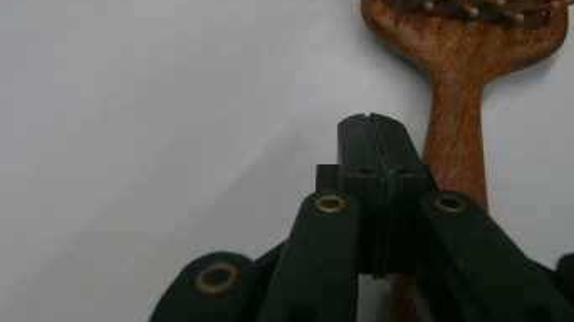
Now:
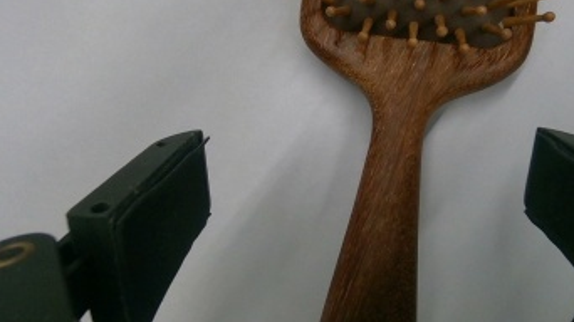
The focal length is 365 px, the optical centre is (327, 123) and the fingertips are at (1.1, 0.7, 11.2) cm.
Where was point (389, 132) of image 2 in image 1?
[452, 94]
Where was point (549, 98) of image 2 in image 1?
out of view
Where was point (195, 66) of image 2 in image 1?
[255, 47]
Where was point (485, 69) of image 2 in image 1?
[532, 46]
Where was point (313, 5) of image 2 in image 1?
out of view
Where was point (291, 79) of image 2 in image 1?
[347, 61]
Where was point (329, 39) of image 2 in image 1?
[390, 18]
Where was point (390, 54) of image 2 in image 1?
[446, 31]
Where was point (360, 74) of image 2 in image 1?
[419, 47]
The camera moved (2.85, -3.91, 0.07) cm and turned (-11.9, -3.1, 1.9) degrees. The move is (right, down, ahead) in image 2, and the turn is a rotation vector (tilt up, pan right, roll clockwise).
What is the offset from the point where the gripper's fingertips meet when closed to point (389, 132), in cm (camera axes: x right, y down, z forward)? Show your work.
In image 1: (452, 94)
Lens distortion: small
Corrected for the turn = (452, 94) rotated by (11.9, 3.1, -1.9) degrees = (478, 9)
Disparity in y = 9 - 132 = -123 px
Pixels from centre = 9 - 123 = -114 px
Depth = (focal length * move down - pixels from centre * move ahead) / disparity = (365 * (-3.91) - (-114) * 0.07) / (-123) = (-1427.15 - (-7.98)) / (-123) = -1419.17 / (-123) = 11.5 cm
Right of the camera = (x - centre x) * depth / focal length = (389 - 327) * 11.5 / 365 = 2.0 cm
Down from the camera = (y - centre y) * depth / focal length = (132 - 123) * 11.5 / 365 = 0.3 cm
From the fingertips = (right, down, depth) - fingertips = (2.0, 0.3, 11.5) - (1.1, 0.7, 11.2) = (0.9, -0.4, 0.3) cm
Would the fingertips close on that exact spot? yes
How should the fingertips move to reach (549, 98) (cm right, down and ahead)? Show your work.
In image 1: out of view, so can't triangulate
Estimated depth ~ 13.0 cm
Right of the camera = (x - centre x) * depth / focal length = (549 - 327) * 13.0 / 365 = 7.9 cm
Down from the camera = (y - centre y) * depth / focal length = (98 - 123) * 13.0 / 365 = -0.9 cm
From the fingertips = (right, down, depth) - fingertips = (7.9, -0.9, 13.0) - (1.1, 0.7, 11.2) = (6.8, -1.6, 1.8) cm
Would the fingertips close on that exact spot? no
